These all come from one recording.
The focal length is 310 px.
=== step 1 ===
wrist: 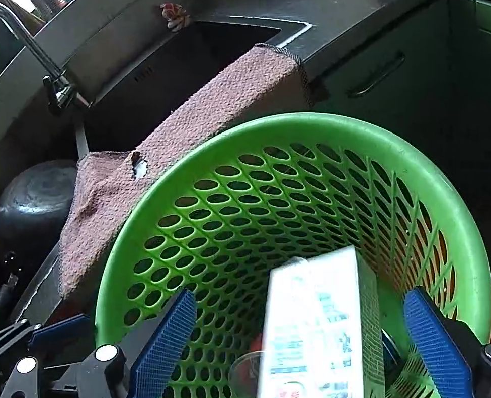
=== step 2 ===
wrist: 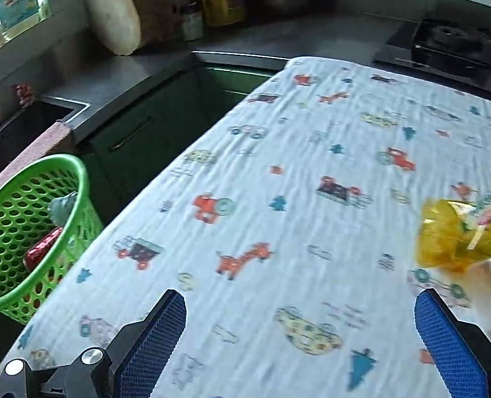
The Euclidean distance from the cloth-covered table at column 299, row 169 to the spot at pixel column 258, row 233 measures 3.7 in.
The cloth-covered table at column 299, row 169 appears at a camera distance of 12.8 in.
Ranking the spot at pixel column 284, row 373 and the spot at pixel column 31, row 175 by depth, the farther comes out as the spot at pixel column 31, row 175.
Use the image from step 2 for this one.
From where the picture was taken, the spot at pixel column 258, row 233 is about 10.8 in away.
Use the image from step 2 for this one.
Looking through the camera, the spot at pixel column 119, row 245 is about 11.6 in away.
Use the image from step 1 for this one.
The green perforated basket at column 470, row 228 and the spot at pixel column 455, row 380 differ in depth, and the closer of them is the spot at pixel column 455, row 380.
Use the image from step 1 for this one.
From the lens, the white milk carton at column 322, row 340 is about 6.9 in away.
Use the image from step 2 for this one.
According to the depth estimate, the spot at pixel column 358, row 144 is 13.4 in from the camera.
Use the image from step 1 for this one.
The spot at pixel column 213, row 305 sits 12.8 in from the camera.
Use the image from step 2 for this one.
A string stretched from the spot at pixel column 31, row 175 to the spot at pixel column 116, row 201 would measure 10.7 in.
